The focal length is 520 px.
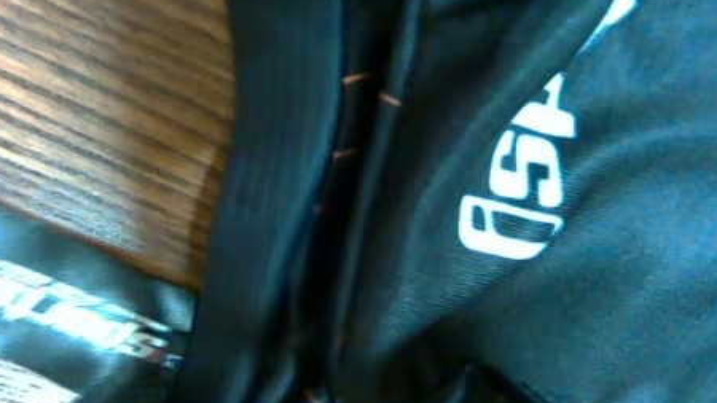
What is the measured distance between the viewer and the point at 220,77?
0.244ft

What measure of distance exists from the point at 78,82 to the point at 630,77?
81 mm

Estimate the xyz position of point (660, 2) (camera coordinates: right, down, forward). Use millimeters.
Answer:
(43, -28, 77)

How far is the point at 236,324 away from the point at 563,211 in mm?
57

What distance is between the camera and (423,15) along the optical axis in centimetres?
7.3

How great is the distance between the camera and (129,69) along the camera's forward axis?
72 mm

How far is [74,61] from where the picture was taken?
0.071 meters

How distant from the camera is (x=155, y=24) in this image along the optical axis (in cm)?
7.0

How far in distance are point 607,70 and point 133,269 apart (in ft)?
0.266

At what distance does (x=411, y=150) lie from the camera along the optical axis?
77 mm

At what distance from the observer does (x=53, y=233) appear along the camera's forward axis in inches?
3.16

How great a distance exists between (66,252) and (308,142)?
0.045 m

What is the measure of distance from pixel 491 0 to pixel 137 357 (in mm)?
83

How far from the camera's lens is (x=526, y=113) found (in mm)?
79

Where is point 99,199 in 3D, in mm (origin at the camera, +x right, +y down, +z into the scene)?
(-41, 0, 79)

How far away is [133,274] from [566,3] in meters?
0.078

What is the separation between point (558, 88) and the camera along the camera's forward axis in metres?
0.079

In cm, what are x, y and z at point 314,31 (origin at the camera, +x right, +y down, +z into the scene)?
(-0.6, -2.4, 7.1)
